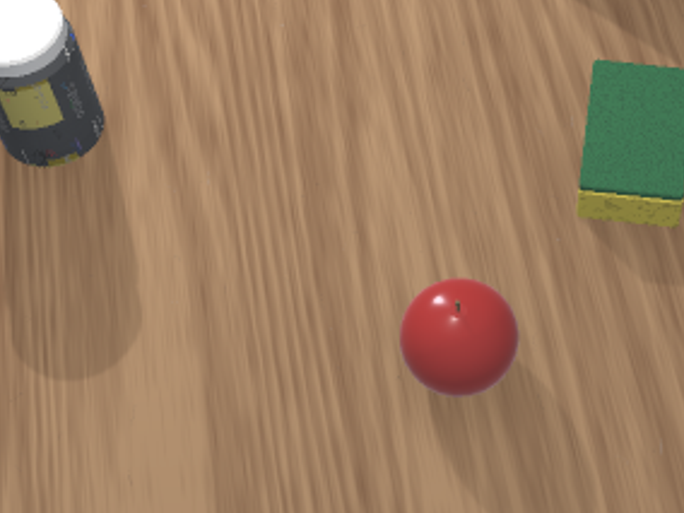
Measured from the camera, is the spot at pixel (239, 114) farther than the spot at pixel (485, 379)?
A) No
B) Yes
Answer: B
How far off is the sponge at (637, 143) from whoever took this picture?
A) 0.456 m
B) 0.972 m
Answer: B
For this image, is the jar at (30, 75) less than 0.5 m away from the camera?
A) No
B) Yes
Answer: A
So how far away from us is the spot at pixel (22, 95) in this picture?
A) 0.637 m
B) 0.973 m
C) 0.417 m
Answer: B
Tell me the distance between the camera and the spot at pixel (427, 369).
A) 1.517 m
B) 0.893 m
Answer: B
I'd like the distance from the camera to the spot at pixel (42, 80).
A) 1.820 m
B) 0.968 m
C) 0.274 m
D) 0.515 m
Answer: B
Distance of the spot at pixel (22, 95) relative to the jar at (30, 75)?
A) 0.026 m
B) 0.015 m
Answer: B
In the actual world, the spot at pixel (427, 369) is how far from the sponge at (637, 143)?
A) 0.214 m
B) 0.344 m
C) 0.554 m
Answer: A
